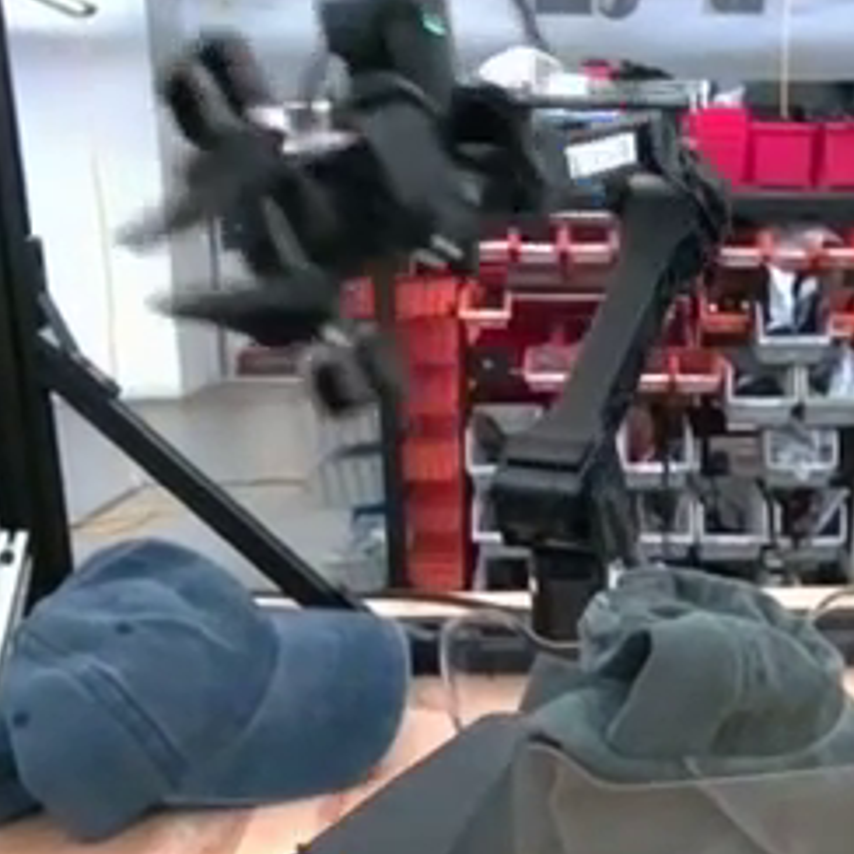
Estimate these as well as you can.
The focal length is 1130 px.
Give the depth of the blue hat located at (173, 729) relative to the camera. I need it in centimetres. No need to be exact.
I'd say 58 cm.

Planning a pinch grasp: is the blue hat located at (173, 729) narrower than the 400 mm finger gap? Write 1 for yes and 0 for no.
1

